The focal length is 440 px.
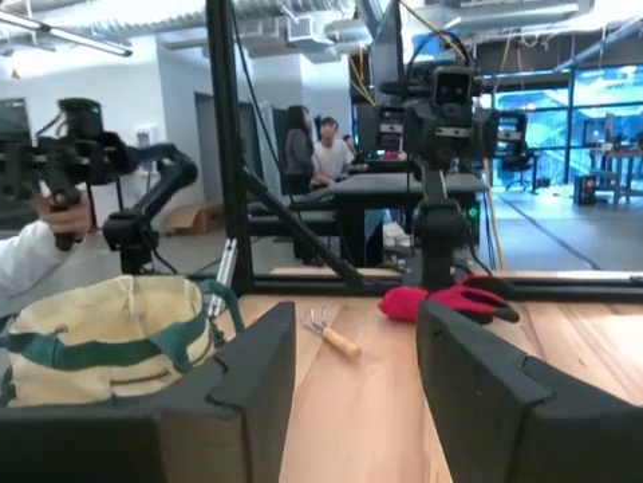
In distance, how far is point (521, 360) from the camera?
73 millimetres

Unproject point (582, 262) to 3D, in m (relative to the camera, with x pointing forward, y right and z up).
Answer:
(3.465, 2.079, -0.166)

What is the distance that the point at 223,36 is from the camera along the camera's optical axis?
722 millimetres

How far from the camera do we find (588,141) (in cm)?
504.9

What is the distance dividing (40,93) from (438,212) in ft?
19.904

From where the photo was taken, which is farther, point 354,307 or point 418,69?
point 354,307

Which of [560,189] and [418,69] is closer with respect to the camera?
[418,69]

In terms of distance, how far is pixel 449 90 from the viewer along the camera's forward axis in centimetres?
56.1

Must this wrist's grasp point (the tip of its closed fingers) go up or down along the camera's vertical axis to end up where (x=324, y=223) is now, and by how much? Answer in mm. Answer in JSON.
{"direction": "up", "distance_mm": 71}

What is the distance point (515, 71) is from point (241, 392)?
582.9cm

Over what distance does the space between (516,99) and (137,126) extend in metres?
4.606

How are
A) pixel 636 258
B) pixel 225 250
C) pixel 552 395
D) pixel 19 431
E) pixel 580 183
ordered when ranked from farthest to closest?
pixel 580 183 > pixel 636 258 > pixel 225 250 > pixel 552 395 > pixel 19 431

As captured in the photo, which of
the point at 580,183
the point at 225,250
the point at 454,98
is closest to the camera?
the point at 454,98

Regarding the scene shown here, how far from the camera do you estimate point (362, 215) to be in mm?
1250

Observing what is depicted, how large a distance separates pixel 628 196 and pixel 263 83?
4521 millimetres

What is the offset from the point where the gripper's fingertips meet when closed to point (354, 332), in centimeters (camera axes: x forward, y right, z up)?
(51.7, 3.7, -11.1)

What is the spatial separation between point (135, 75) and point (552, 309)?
227.66 inches

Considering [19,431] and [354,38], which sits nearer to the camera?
[19,431]

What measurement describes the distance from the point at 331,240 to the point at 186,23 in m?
4.633

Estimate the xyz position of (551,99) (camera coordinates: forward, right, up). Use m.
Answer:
(5.038, 2.665, 1.640)

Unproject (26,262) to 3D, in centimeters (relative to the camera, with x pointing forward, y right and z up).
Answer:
(61.8, -42.6, -3.0)

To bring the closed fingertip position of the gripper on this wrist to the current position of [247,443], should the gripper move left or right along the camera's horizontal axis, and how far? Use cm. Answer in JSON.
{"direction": "left", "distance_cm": 2.0}

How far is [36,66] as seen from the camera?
5.192m

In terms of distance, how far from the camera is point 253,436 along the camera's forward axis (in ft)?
0.200

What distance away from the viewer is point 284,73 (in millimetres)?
5378

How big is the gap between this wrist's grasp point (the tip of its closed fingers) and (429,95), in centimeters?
52.9

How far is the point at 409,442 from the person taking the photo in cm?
39.2
